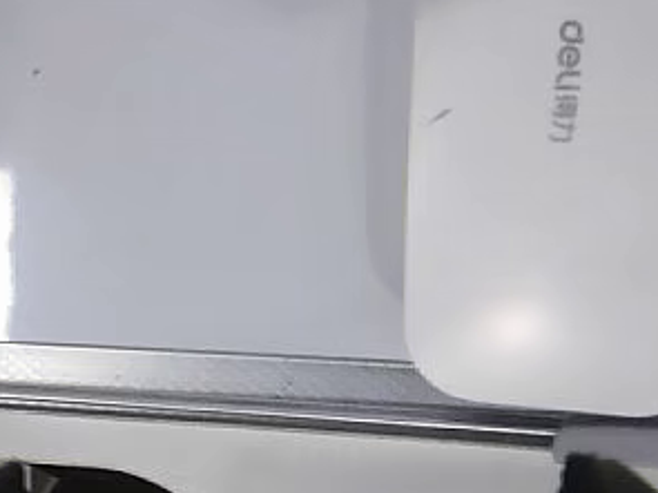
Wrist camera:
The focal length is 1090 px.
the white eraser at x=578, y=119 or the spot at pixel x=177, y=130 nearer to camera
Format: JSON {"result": "white eraser at x=578, y=119"}
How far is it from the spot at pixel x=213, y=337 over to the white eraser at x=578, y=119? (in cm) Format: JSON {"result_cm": 10.8}
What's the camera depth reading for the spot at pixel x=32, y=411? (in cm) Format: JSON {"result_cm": 27.9}
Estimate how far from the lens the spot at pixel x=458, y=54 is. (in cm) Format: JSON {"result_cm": 21.5}
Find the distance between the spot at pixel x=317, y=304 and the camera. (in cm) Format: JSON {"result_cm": 26.2}
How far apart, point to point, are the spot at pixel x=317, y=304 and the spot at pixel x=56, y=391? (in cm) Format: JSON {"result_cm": 7.4}
